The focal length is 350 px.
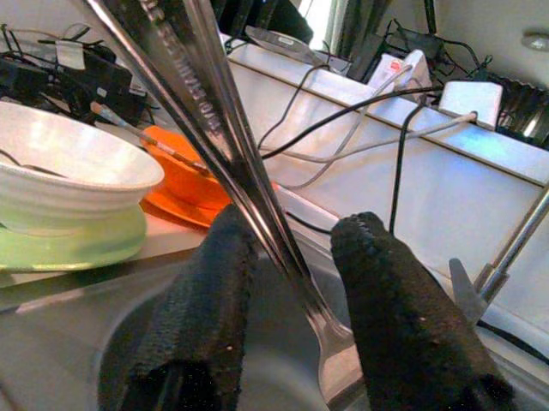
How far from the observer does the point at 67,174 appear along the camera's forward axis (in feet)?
0.930

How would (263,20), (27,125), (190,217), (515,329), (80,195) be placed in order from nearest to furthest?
(80,195)
(27,125)
(190,217)
(515,329)
(263,20)

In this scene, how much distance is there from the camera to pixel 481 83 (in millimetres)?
406

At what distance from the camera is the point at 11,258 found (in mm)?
204

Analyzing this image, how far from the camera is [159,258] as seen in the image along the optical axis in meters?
0.297

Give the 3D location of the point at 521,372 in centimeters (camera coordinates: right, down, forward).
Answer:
(27.5, 19.0, 38.1)

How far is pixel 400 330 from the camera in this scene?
6.5cm

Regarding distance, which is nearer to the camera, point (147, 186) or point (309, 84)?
point (147, 186)

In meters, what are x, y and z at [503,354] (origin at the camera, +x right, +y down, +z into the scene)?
(0.271, 0.180, 0.403)

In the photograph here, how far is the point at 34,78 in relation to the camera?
1.569 feet

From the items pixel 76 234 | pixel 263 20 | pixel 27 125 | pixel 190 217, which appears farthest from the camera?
pixel 263 20

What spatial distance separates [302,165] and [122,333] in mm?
394

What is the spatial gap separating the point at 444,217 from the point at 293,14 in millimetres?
476

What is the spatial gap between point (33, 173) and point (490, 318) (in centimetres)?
51.7

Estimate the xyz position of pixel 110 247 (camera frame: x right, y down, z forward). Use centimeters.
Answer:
(-12.0, 3.3, 25.0)

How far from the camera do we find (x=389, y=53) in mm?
540

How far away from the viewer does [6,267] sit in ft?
0.647

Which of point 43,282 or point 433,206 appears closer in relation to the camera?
point 43,282

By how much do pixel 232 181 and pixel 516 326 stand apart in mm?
505

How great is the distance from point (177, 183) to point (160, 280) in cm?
15.6

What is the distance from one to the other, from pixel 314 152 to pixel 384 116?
117 millimetres

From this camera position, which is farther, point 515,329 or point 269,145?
point 269,145

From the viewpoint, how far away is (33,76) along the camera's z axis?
0.477 meters
